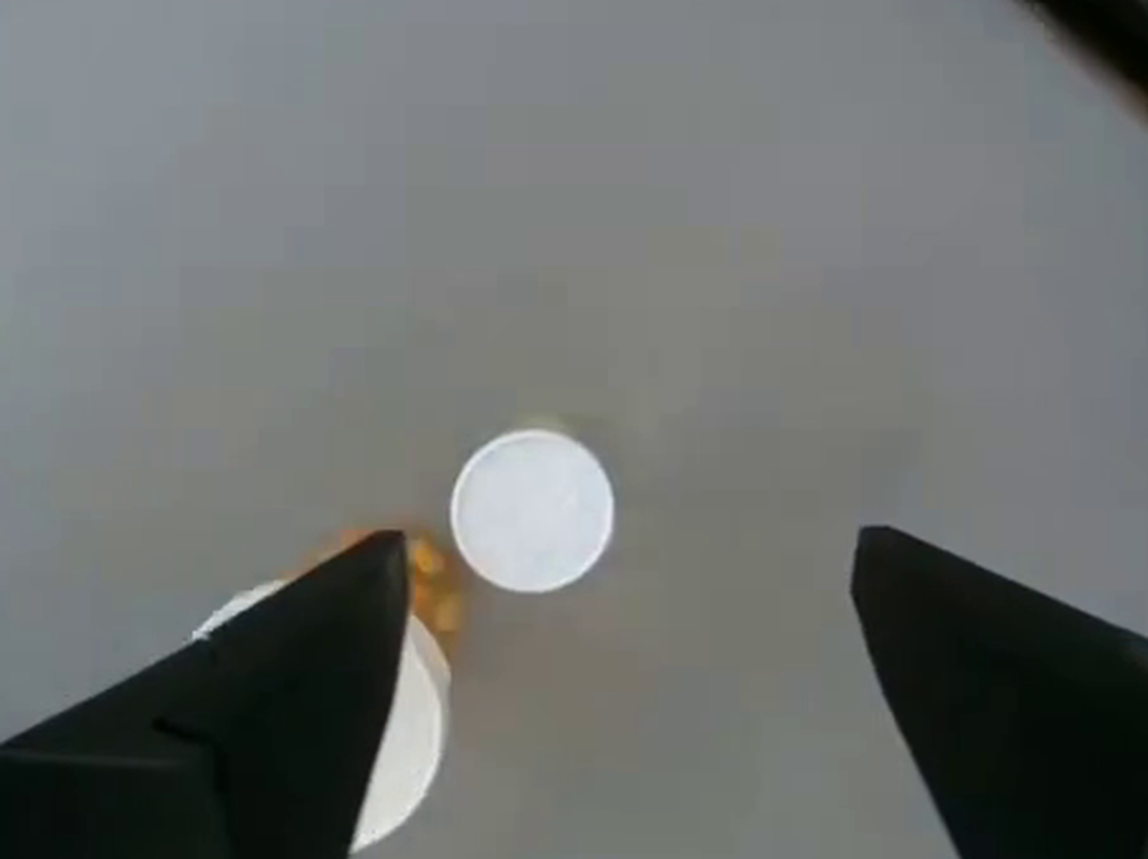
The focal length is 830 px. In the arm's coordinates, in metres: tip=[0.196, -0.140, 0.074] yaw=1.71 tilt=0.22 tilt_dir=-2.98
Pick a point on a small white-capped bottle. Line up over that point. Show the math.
Small white-capped bottle: pixel (535, 513)
Going straight down, the gripper lands at: (622, 466)
Offset right in the picture ≈ -0.017 m
Offset up in the picture ≈ 0.002 m
Picture right, in the arm's axes = (cos(yaw), sin(yaw)) = (cos(1.71), sin(1.71)) = (-0.139, 0.990)
Picture up, in the arm's axes = (-sin(yaw), cos(yaw)) = (-0.990, -0.139)
Move = offset right · picture right + offset up · picture up = -0.017 · (-0.139, 0.990) + 0.002 · (-0.990, -0.139) = (0.000, -0.017) m
Target = tip + move = (0.196, -0.140) + (0.000, -0.017) = (0.196, -0.157) m
Distance to move = √(0.000² + (-0.017)²) = 0.017 m
Lined up already (within 0.02 m)? 0.017 < 0.02, so yes
